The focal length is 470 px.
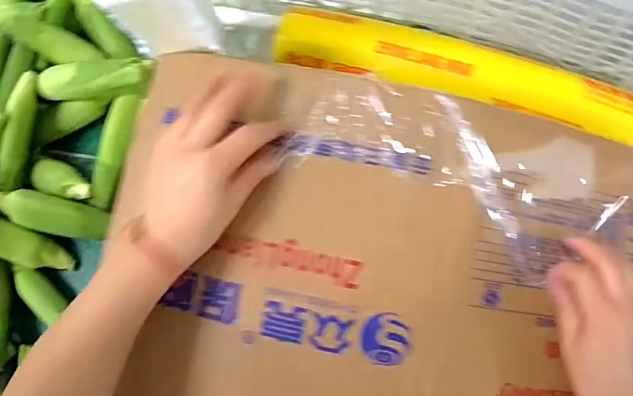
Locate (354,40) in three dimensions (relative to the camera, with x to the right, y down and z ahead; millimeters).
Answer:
(37, -162, 460)

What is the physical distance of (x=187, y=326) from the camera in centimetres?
35.5

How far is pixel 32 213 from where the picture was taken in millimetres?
593

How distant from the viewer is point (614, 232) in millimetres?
349

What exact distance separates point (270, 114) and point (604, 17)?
13.52 inches

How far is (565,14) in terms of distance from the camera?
39.6 cm

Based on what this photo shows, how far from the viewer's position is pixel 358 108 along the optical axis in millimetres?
382

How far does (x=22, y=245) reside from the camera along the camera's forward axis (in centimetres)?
59.6

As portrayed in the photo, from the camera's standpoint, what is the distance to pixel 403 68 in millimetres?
450

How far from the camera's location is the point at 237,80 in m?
0.364

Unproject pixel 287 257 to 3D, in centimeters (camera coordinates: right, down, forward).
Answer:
(-2.3, 4.6, 35.9)

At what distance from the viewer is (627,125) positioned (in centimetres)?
41.0

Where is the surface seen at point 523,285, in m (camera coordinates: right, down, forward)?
(0.163, 0.071, 0.341)

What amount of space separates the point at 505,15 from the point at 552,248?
0.260 m

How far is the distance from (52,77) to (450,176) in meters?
0.621
